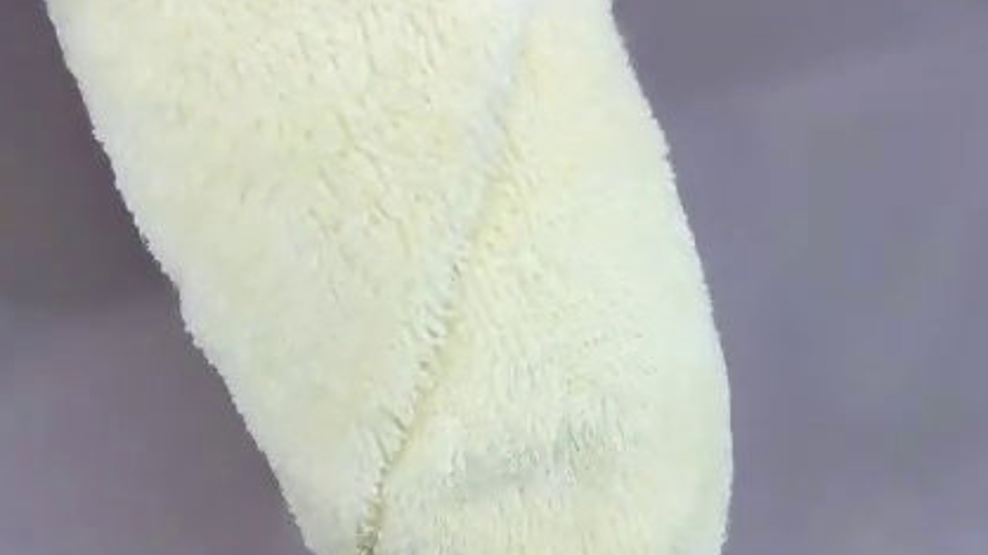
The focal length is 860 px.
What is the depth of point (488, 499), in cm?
10.0
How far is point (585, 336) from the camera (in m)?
0.098
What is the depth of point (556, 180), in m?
0.095
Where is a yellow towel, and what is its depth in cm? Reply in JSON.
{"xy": [332, 8], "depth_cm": 8.3}
